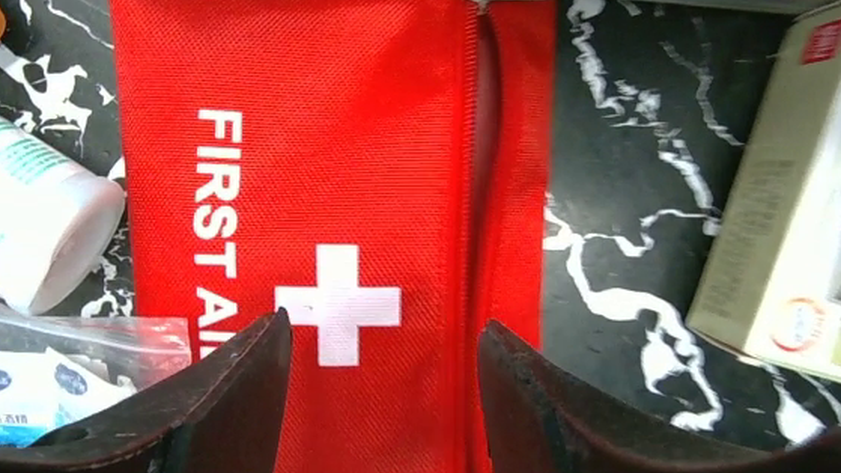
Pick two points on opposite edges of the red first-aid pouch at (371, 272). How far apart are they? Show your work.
Actual span ≈ 12.9 cm
Edges: (135, 267), (539, 277)
Span in pixels = sqrt((539 - 135)^2 + (277 - 267)^2) = 404 px
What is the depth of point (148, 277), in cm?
17.7
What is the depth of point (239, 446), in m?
0.11
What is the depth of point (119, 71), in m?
0.17
